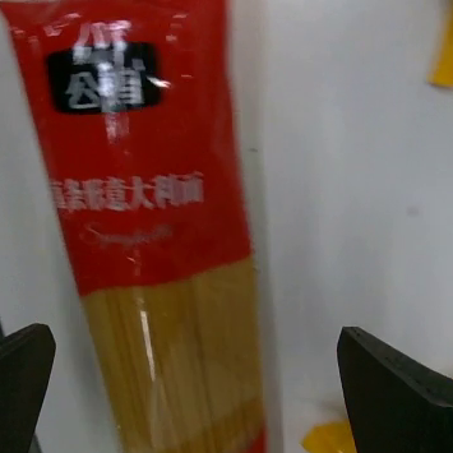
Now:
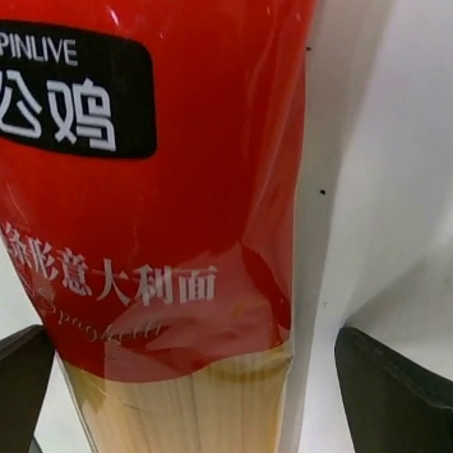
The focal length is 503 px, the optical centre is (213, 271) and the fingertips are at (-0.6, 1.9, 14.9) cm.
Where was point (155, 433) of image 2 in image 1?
[166, 347]
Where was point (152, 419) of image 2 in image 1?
[164, 328]
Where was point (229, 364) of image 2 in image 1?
[215, 268]
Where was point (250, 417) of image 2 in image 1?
[237, 325]
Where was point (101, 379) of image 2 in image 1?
[131, 289]
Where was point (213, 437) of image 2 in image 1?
[212, 350]
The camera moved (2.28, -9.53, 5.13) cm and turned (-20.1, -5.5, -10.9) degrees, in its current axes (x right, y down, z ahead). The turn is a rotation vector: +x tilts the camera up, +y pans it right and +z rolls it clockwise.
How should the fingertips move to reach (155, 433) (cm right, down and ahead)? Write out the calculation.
Match in image 1: (166, 347)
Lens distortion: small
With the camera's turn undone = (166, 347) rotated by (20.1, 5.5, 10.9) degrees = (218, 164)
Parallax in y = 164 - 433 = -269 px
Pixels from centre = 164 - 271 = -107 px
Depth = (focal length · move down - pixels from centre · move ahead) / parallax = (503 · (-9.53) - (-107) · 5.13) / (-269) = (-4793.59 - (-548.91)) / (-269) = -4244.68 / (-269) = 15.8 cm
Right of the camera = (x - centre x) · depth / focal length = (155 - 213) · 15.8 / 503 = -1.8 cm
Down from the camera = (y - centre y) · depth / focal length = (433 - 271) · 15.8 / 503 = 5.1 cm
From the fingertips = (right, down, depth) - fingertips = (-1.8, 5.1, 15.8) - (-0.6, 1.9, 14.9) = (-1.2, 3.2, 0.9) cm
Would closing now pinch that exact spot? no
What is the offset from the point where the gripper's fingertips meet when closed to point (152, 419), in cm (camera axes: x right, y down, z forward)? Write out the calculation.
Match in image 1: (164, 328)
Lens distortion: small
With the camera's turn undone = (164, 328) rotated by (20.1, 5.5, 10.9) degrees = (219, 144)
Parallax in y = 144 - 419 = -275 px
Pixels from centre = 144 - 271 = -127 px
Depth = (focal length · move down - pixels from centre · move ahead) / parallax = (503 · (-9.53) - (-127) · 5.13) / (-275) = (-4793.59 - (-651.51)) / (-275) = -4142.08 / (-275) = 15.1 cm
Right of the camera = (x - centre x) · depth / focal length = (152 - 213) · 15.1 / 503 = -1.8 cm
Down from the camera = (y - centre y) · depth / focal length = (419 - 271) · 15.1 / 503 = 4.4 cm
From the fingertips = (right, down, depth) - fingertips = (-1.8, 4.4, 15.1) - (-0.6, 1.9, 14.9) = (-1.2, 2.5, 0.2) cm
Would closing now pinch that exact spot? maybe
